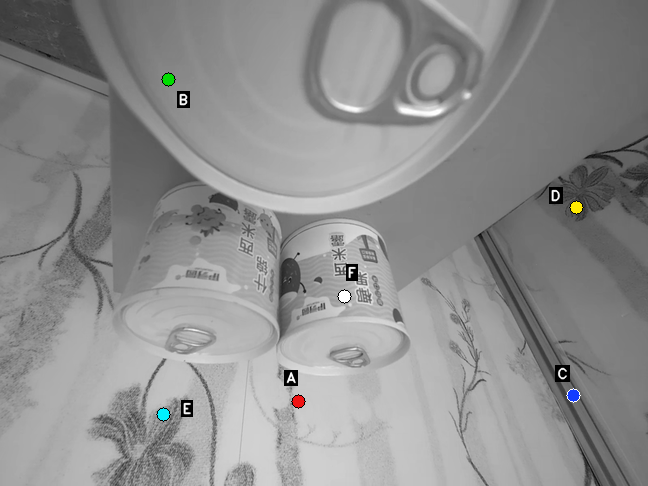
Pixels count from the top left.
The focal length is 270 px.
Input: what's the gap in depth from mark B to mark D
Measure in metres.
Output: About 0.533 m
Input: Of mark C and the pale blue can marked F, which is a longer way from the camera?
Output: Mark C
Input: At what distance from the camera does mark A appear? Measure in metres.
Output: About 0.332 m
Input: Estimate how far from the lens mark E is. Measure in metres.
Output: About 0.263 m
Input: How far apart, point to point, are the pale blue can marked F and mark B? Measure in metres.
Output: About 0.107 m
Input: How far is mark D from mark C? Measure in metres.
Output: About 0.356 m
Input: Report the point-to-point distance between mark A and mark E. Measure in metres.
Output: About 0.150 m
